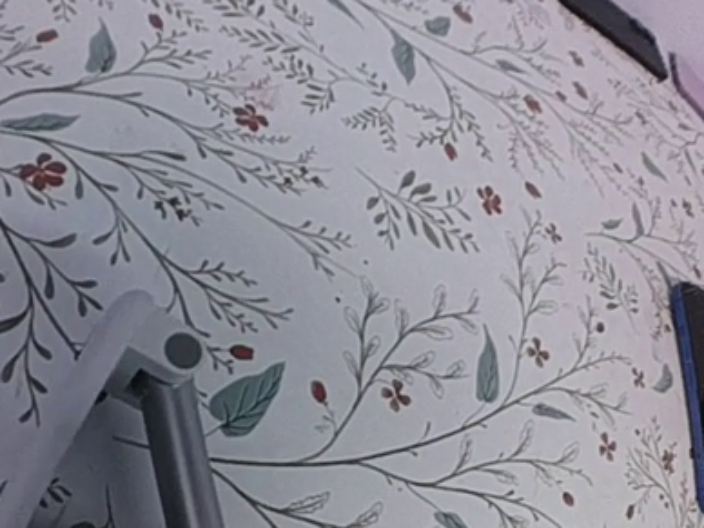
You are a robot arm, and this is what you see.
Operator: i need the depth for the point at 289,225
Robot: approximately 23.9 centimetres
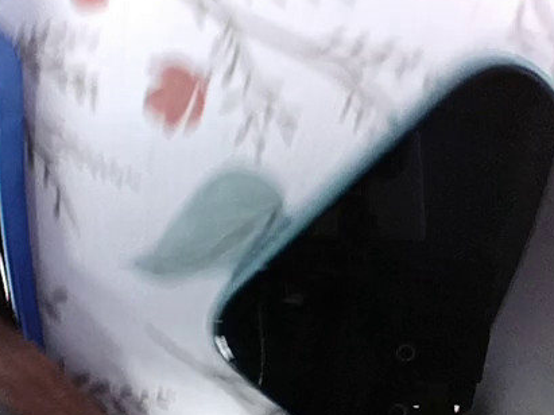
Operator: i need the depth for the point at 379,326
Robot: approximately 7.9 centimetres
